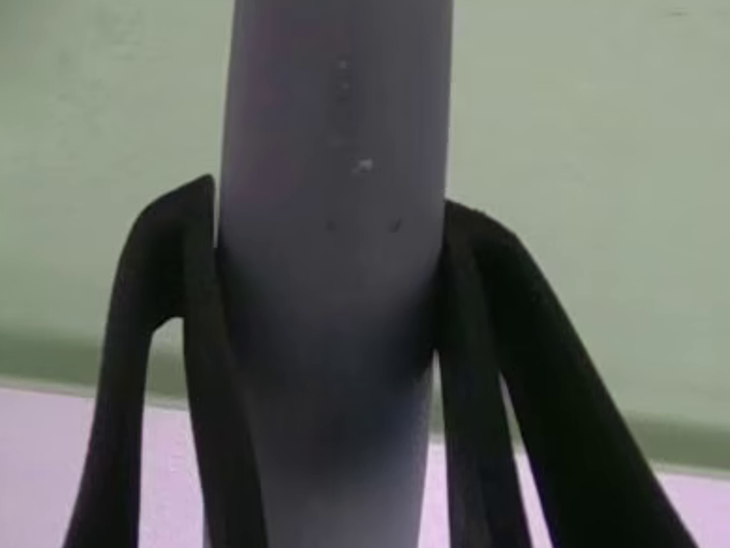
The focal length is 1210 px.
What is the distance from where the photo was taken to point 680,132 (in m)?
0.27

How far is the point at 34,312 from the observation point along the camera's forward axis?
0.782 feet

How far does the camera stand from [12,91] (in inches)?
8.73

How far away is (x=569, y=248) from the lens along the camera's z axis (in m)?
0.27

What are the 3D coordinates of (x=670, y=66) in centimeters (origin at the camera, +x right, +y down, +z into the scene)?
(6.3, -4.3, 26.1)

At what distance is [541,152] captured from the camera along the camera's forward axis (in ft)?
0.85

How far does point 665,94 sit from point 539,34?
0.03m

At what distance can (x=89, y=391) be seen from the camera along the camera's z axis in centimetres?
24.3

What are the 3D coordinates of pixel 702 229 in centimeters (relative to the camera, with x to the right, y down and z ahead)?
(7.4, -1.0, 27.8)

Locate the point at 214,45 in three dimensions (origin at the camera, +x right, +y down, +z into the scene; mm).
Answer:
(-29, -44, 230)

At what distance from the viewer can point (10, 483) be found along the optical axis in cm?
25.1

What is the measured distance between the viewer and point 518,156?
0.845ft

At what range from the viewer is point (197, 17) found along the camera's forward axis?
227mm
